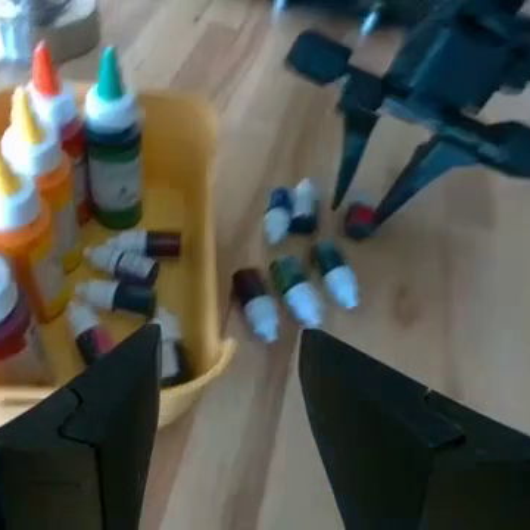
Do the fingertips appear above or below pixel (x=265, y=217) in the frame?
below

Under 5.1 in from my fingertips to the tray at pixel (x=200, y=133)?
no

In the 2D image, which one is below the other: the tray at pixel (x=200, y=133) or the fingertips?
the fingertips

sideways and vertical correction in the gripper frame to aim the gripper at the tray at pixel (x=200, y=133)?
left by 0.3 in, up by 1.3 in

